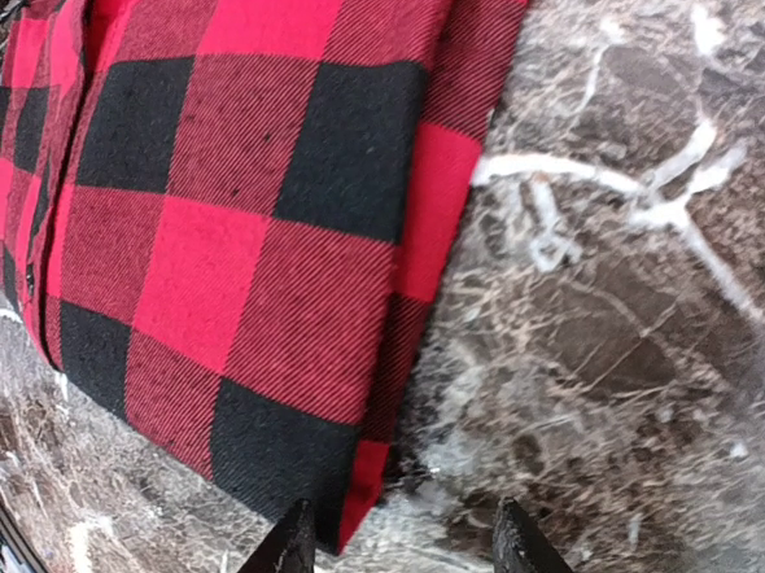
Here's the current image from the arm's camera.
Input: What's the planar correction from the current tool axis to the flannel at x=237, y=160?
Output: Move 42 millimeters to the left and 73 millimeters up.
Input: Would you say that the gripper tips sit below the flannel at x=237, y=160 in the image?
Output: Yes.
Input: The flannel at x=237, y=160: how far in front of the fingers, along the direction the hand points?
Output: It's 46 millimeters.
